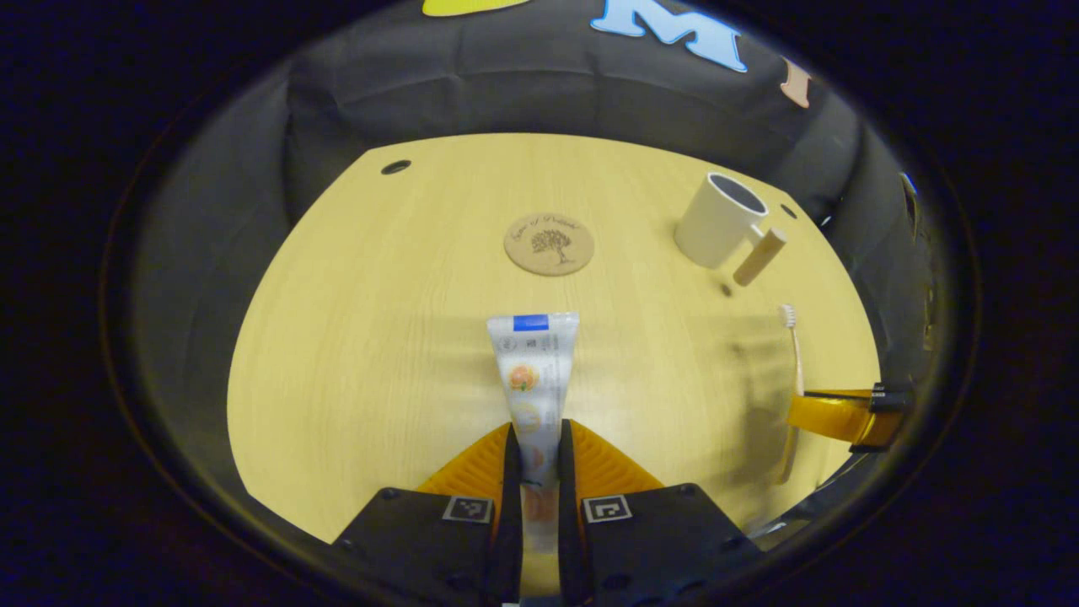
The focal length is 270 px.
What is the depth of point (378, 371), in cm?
19.1
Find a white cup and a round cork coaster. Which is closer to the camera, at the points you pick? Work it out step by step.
White cup: at (725, 213), depth ~ 20.7 cm
Round cork coaster: at (549, 239), depth ~ 28.1 cm
Depths: 20.7 < 28.1
Closer: white cup
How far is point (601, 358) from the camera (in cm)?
21.2
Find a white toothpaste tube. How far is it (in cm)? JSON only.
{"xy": [534, 338], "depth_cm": 10.9}
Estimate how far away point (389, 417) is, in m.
0.172
